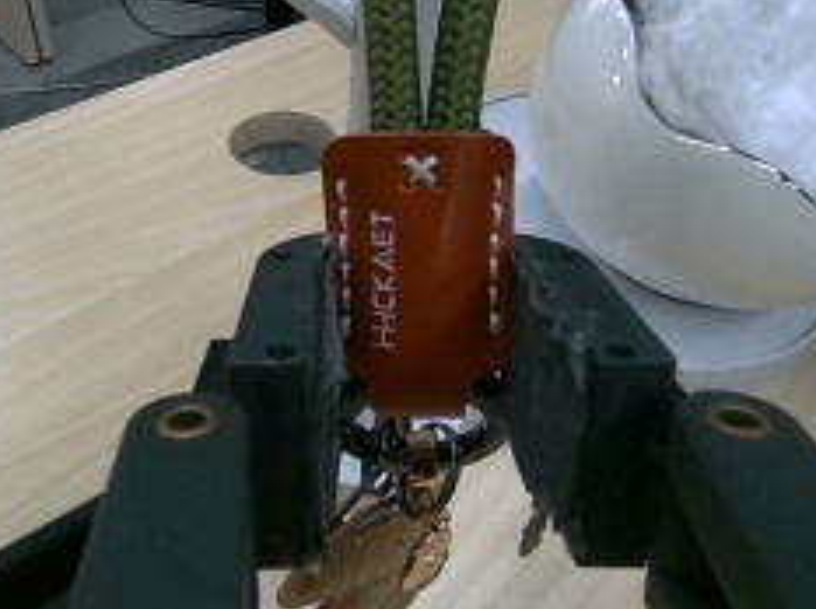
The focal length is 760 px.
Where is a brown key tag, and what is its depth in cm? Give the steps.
Position in the image: (439, 337)
Edge pixels: (418, 134), (418, 414)
Apparent span = 414 − 134 = 280 px
Physical span ≈ 3.3 cm
Depth = focal length × physical span ÷ apparent span = 760 × 3.3 ÷ 280 = 9.0 cm
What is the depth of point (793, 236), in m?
0.207
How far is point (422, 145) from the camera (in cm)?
8.9
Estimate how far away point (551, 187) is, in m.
0.262
